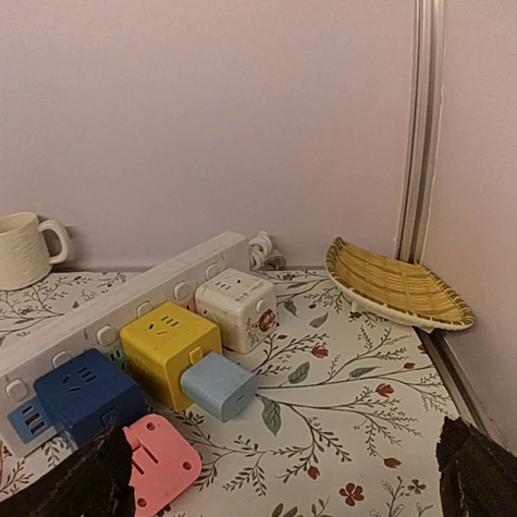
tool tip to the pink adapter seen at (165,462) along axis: 69 mm
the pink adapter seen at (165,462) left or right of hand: left
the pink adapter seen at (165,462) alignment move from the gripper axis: 74 mm left, 118 mm down
